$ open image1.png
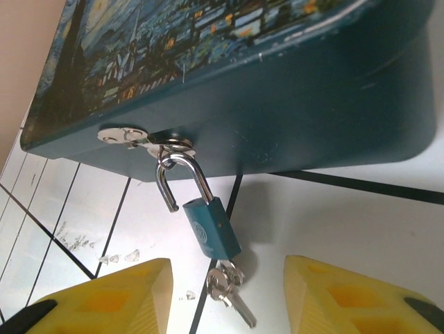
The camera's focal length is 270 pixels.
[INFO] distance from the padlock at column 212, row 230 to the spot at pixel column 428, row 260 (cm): 7.2
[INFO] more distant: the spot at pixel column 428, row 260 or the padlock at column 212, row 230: padlock at column 212, row 230
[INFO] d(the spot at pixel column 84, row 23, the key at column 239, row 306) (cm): 14.5
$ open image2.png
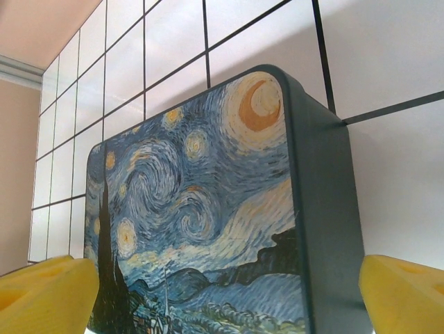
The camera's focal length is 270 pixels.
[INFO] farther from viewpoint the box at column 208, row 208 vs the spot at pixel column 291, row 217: box at column 208, row 208
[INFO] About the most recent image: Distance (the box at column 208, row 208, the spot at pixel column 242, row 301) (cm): 3.9
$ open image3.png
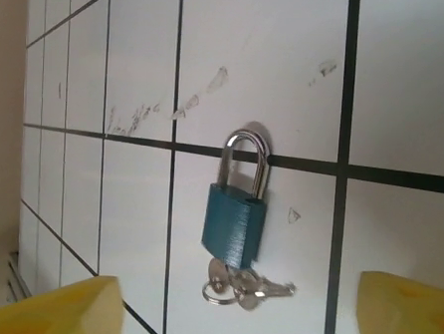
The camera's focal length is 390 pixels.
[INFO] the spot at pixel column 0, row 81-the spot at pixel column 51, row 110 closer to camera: spot at pixel column 51, row 110
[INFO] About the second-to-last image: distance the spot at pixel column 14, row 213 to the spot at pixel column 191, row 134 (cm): 62.4
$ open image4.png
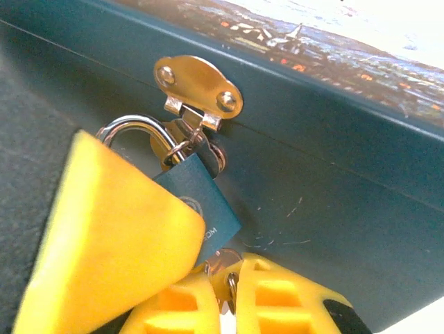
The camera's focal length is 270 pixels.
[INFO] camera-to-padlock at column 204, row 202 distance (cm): 7.7
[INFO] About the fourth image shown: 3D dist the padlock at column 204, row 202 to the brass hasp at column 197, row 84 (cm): 3.2
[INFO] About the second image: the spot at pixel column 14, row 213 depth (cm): 57.4
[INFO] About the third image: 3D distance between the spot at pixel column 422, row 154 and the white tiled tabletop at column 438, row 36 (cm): 2.8
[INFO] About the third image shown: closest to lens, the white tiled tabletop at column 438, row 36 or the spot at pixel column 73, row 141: white tiled tabletop at column 438, row 36
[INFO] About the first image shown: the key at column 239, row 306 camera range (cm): 11.8
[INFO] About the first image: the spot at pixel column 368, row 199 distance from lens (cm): 9.8
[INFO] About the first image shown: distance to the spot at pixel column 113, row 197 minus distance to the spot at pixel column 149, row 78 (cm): 13.8
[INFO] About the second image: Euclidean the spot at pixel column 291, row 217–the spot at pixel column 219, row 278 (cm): 4.2
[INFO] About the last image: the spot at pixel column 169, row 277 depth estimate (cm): 6.3
